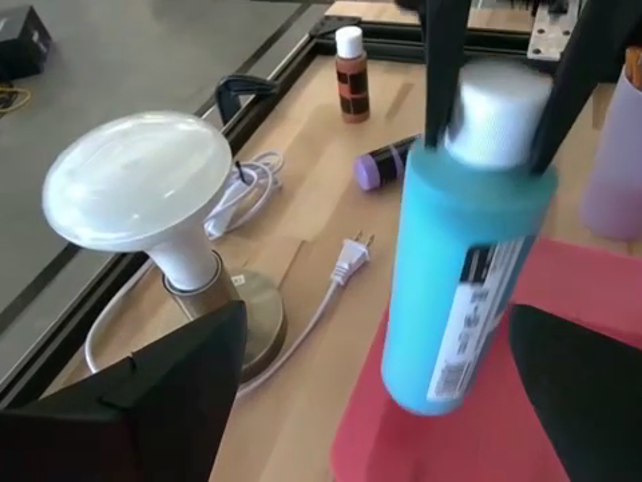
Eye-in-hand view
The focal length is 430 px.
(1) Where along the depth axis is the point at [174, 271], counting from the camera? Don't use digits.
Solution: Two hundred sixty millimetres
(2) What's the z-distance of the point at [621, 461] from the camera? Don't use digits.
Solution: Sixty-eight millimetres
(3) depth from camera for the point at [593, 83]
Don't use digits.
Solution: One hundred fourteen millimetres
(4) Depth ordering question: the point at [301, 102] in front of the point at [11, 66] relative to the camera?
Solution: Yes
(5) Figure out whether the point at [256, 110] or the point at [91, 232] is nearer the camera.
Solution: The point at [91, 232]
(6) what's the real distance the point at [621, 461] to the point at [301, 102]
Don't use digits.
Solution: Five hundred twenty-five millimetres
